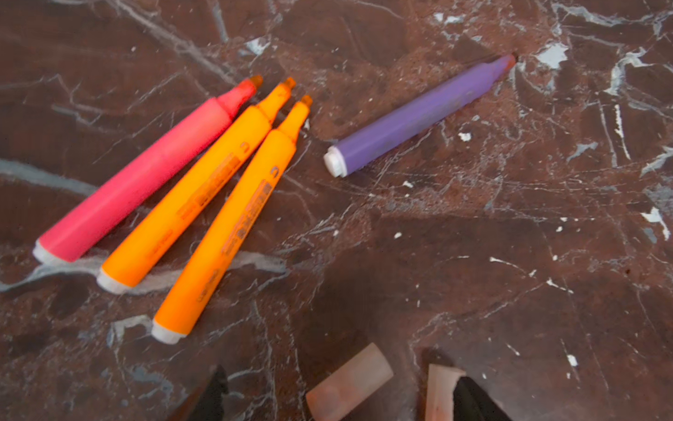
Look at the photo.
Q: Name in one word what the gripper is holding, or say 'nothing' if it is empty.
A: Nothing
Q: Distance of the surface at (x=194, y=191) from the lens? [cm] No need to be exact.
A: 14
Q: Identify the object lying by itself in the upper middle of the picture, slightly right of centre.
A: A purple marker
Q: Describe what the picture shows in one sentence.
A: Four uncapped markers, one pink, two orange and one purple, lie on a reddish-brown marbled surface, with two small translucent pieces near the dark gripper tips at the bottom.
